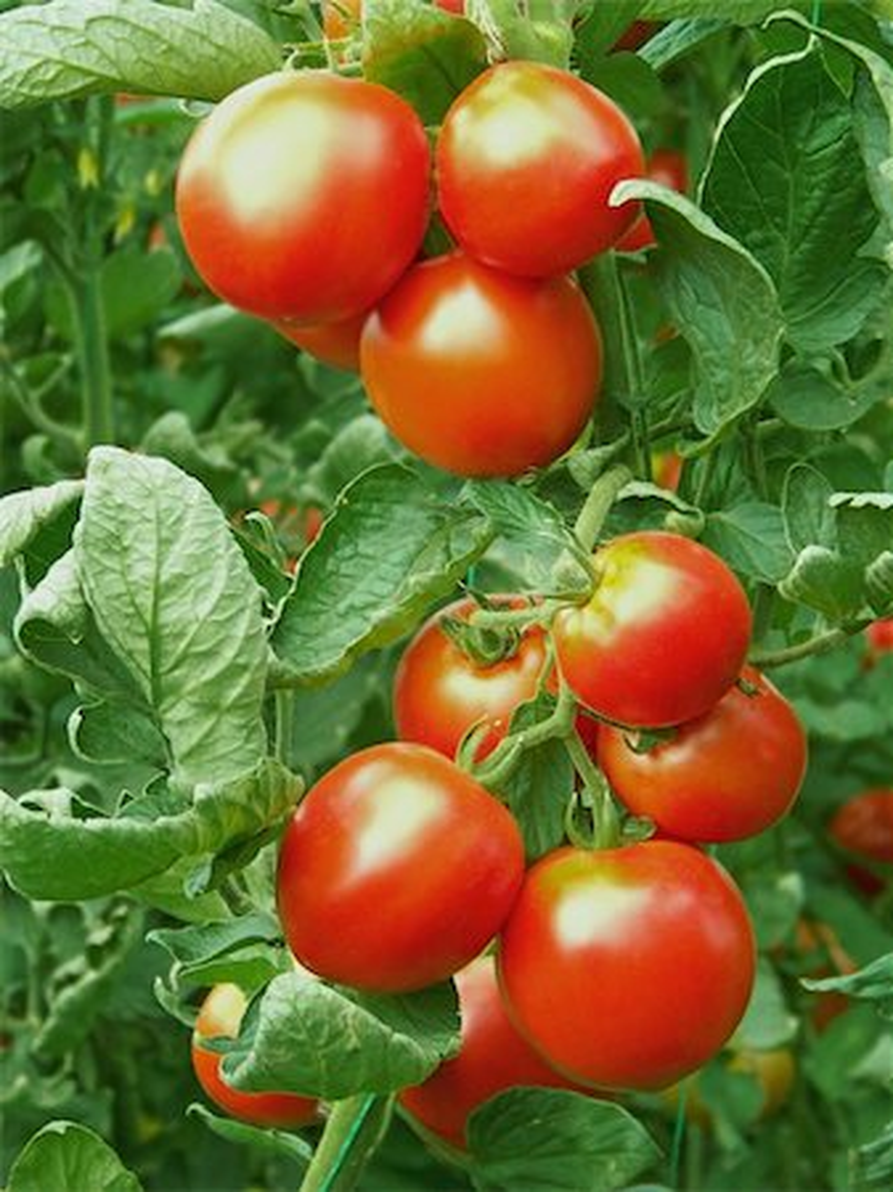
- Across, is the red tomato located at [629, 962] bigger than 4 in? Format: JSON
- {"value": false}
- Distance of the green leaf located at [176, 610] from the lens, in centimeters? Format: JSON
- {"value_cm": 97.3}
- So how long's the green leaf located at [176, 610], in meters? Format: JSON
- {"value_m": 0.090}
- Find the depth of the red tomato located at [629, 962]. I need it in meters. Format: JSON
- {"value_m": 1.019}
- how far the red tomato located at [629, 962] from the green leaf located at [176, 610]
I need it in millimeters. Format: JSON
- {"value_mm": 159}
